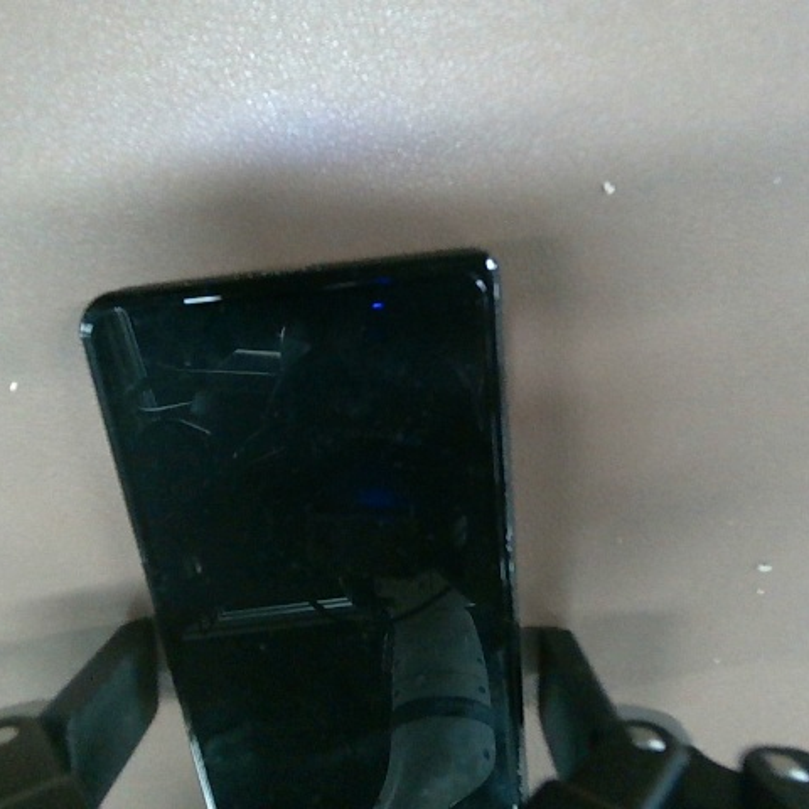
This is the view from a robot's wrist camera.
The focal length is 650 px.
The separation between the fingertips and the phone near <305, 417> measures 8.0cm.
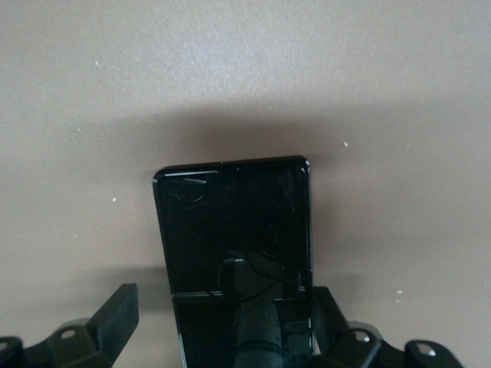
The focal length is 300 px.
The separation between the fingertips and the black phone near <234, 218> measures 5.6cm.
